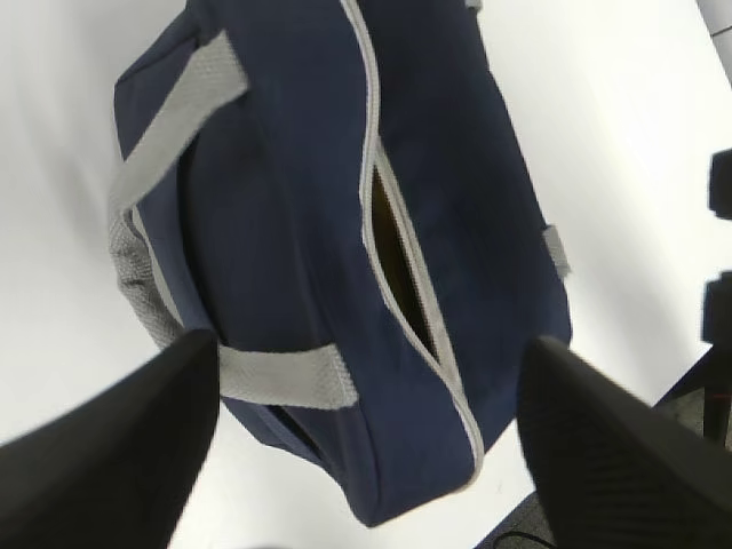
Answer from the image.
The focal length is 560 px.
The real-world distance between the spot at 284,62 and the spot at 477,79 is approximately 3.1 in.
Comparing how far the spot at 284,62 and the spot at 119,431 are from the camera, the nearer is the spot at 119,431.
The camera sees the spot at 48,239 at a depth of 13.0 in.
Behind the spot at 631,469, at a greater camera distance, sits the spot at 138,229, by 6.3 in.
Looking through the camera, the spot at 477,79 is about 8.1 in away.
The camera is separated from the spot at 525,187 by 8.5 in.
